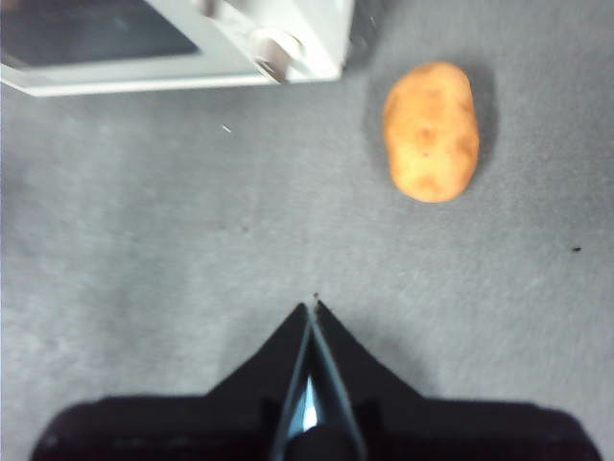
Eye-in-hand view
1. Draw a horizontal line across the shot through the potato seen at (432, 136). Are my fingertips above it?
No
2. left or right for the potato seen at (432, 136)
Right
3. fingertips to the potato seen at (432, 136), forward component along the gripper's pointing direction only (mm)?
162 mm
